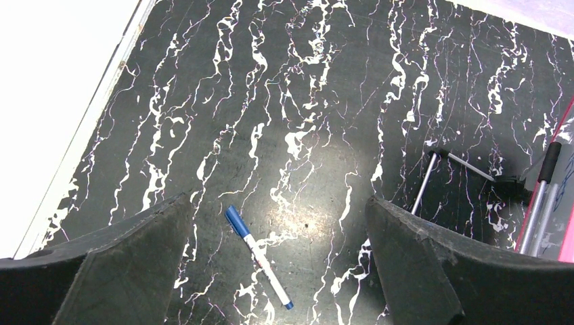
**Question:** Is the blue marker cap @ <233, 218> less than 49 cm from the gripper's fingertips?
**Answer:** yes

